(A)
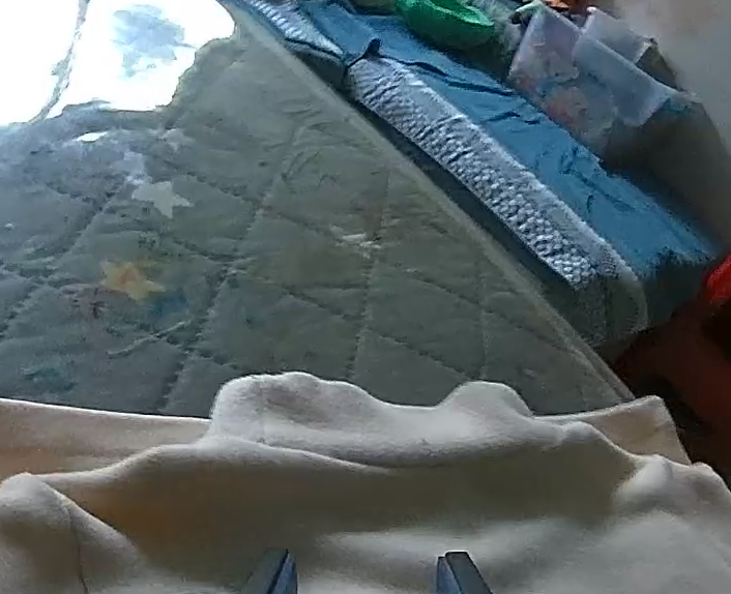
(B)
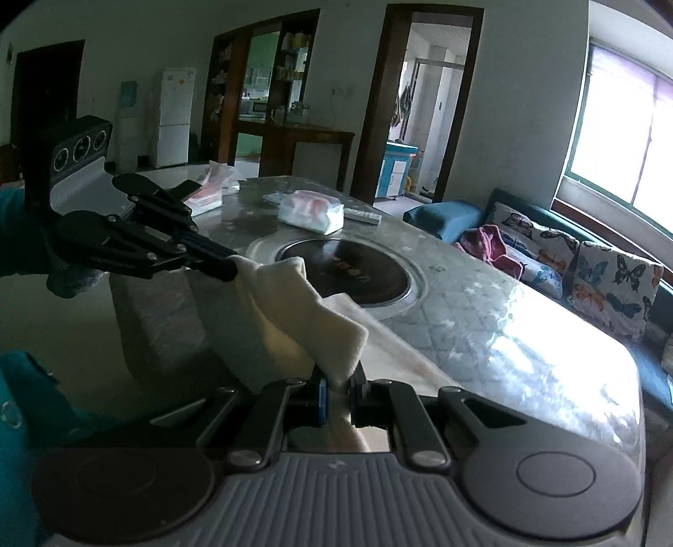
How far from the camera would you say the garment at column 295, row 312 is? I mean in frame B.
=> Approx. 6.3 in.
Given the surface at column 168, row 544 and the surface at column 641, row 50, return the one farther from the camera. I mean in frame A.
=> The surface at column 641, row 50.
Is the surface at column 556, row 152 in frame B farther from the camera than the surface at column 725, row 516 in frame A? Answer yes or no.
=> Yes.
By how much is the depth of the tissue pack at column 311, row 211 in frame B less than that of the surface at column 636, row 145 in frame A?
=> 46.8 in.
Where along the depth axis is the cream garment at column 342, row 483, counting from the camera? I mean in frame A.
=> Approx. 7.4 in.
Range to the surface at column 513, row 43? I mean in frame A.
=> Approx. 78.3 in.
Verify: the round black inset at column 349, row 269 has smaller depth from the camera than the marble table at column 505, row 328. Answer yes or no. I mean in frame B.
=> No.
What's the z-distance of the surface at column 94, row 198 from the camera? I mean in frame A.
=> Approx. 11.1 in.
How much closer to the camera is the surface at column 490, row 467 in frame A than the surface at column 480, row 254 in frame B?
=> 49.7 in.
